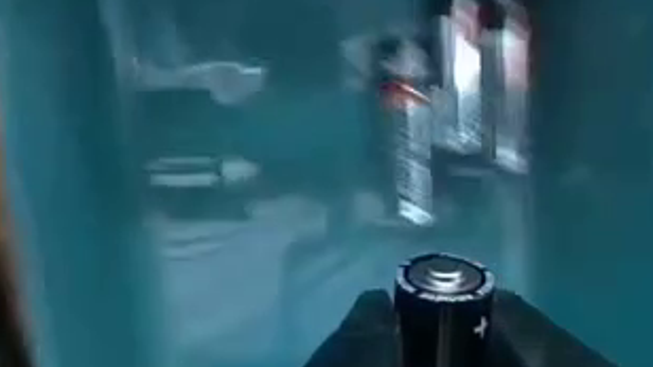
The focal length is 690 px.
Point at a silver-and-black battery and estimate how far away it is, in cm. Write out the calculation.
Position in the image: (401, 60)
Edges: (398, 38), (418, 226)
Size in the image = √((418 − 398)² + (226 − 38)²) = 189 px
True size ≈ 5.5 cm
Distance = focal length × true size / size in the image = 690 × 5.5 / 189 = 20.1 cm
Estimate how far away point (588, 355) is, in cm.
8.1
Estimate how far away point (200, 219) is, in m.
0.20
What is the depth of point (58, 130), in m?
0.17
